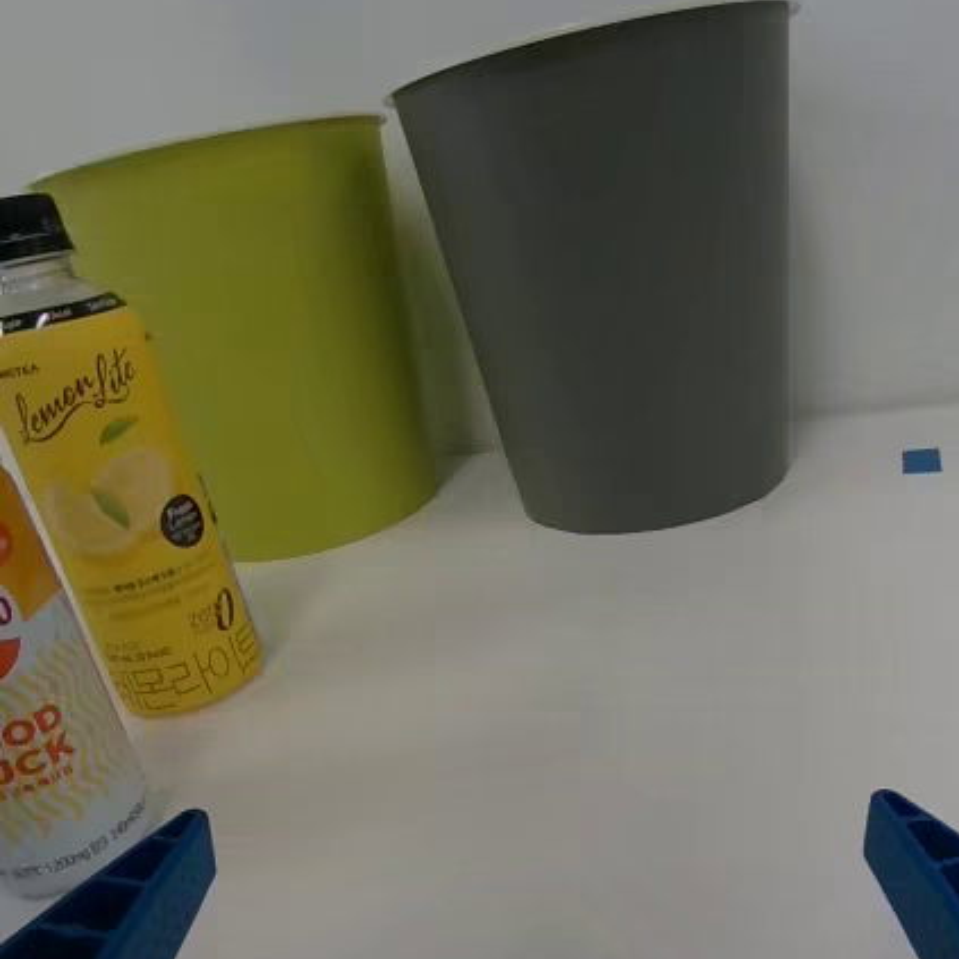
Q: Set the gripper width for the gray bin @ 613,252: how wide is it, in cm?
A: 16.3 centimetres
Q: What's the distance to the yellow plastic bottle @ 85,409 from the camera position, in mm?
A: 323 millimetres
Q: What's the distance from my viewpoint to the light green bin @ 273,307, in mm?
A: 468 millimetres
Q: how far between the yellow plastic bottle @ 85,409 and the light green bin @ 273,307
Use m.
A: 0.167 metres
